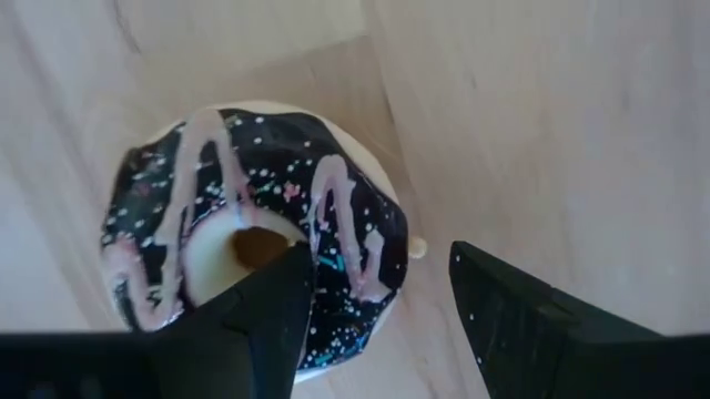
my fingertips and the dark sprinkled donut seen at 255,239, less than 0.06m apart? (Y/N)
Y
